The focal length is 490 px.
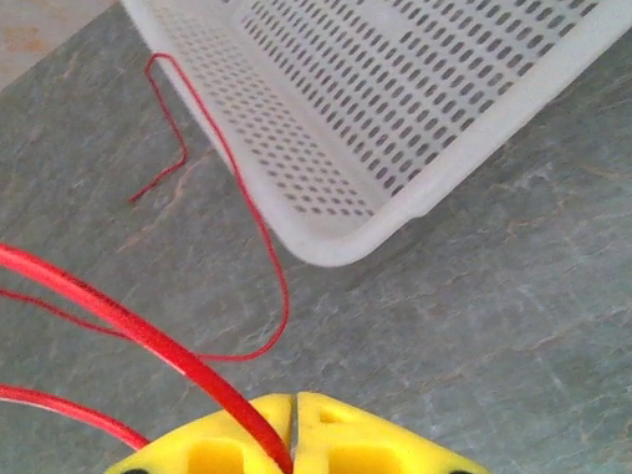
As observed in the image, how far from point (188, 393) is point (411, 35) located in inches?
13.43

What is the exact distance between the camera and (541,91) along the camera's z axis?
0.207 metres

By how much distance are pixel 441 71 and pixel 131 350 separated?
1.206ft

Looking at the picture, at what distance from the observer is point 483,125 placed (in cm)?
22.2

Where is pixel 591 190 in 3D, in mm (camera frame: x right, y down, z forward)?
(160, -27, 287)

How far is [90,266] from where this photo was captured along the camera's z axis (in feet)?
1.694

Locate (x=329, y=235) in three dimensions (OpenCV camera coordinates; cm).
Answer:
(0.7, -0.1, 26.3)

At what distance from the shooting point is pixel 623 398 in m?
0.262

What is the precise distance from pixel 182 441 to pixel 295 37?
39.8cm

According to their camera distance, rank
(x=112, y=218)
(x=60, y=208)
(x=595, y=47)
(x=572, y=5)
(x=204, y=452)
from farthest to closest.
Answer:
(x=60, y=208) → (x=112, y=218) → (x=572, y=5) → (x=595, y=47) → (x=204, y=452)

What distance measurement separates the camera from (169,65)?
336mm

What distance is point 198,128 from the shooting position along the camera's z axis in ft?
1.529

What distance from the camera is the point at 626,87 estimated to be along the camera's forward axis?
287 millimetres

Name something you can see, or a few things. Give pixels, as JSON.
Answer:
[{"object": "cables", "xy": [132, 326]}]

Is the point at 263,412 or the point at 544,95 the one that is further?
the point at 544,95

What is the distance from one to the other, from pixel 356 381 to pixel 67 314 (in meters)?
0.344

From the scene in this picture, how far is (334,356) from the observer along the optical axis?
0.352m

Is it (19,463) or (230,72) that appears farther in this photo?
(19,463)
